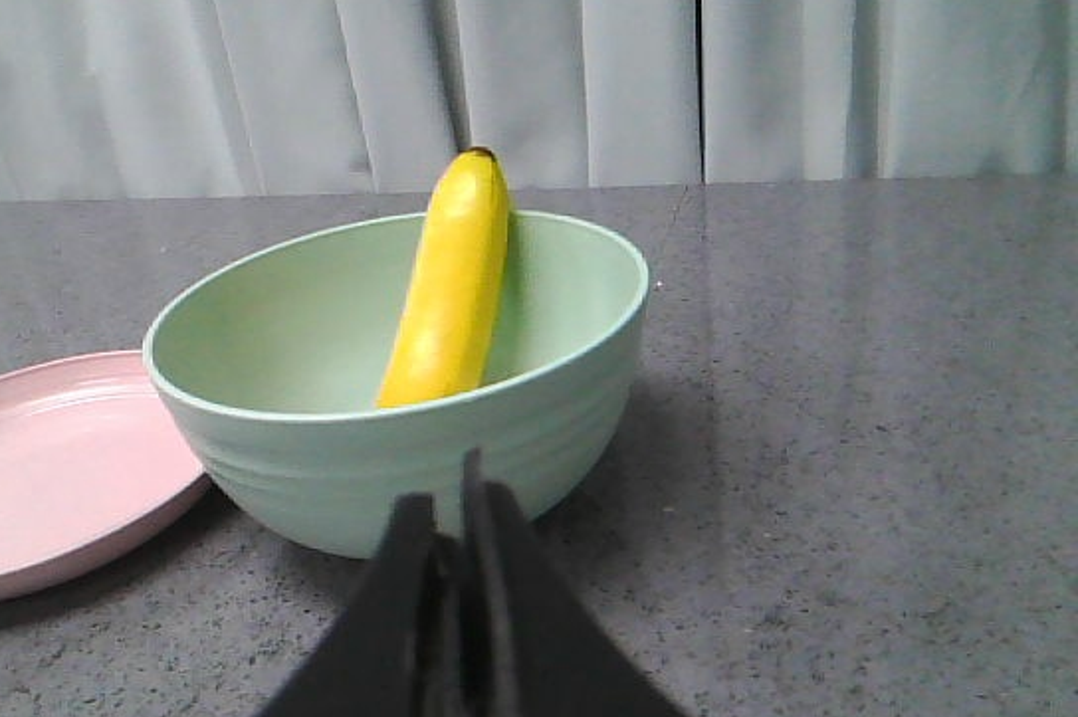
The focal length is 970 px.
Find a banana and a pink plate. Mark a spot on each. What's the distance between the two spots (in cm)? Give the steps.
Banana: at (454, 286), depth: about 43.0 cm
Pink plate: at (22, 480), depth: about 48.2 cm
Gap in the image plane: about 23.1 cm
Depth gap = 48.2 - 43.0 = 5.2 cm
Total distance = sqrt(gap in the image plane^2 + depth gap^2) = sqrt(23.1^2 + 5.2^2) = 23.7 cm
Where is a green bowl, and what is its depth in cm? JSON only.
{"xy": [266, 359], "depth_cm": 45.8}
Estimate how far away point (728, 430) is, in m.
0.445
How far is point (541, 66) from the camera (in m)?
0.785
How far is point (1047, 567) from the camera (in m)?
0.337
